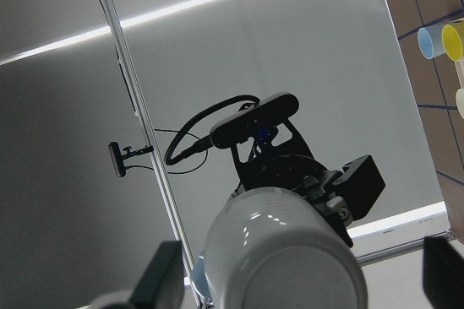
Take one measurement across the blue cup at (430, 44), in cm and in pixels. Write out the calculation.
Physical size: about 7.4 cm
Edges: (430, 26), (431, 58)
Apparent size = sqrt((431 - 430)^2 + (58 - 26)^2) = 32 px
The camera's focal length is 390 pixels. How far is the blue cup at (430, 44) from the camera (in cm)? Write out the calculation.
Depth = focal length * physical size / apparent size = 390 * 7.4 / 32 = 90.2 cm
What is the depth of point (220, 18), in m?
2.10
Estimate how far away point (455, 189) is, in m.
1.25
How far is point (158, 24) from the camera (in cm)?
211.7
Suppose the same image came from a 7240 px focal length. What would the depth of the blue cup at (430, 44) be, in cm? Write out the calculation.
Depth = focal length * physical size / apparent size = 7240 * 7.4 / 32 = 1674.2 cm
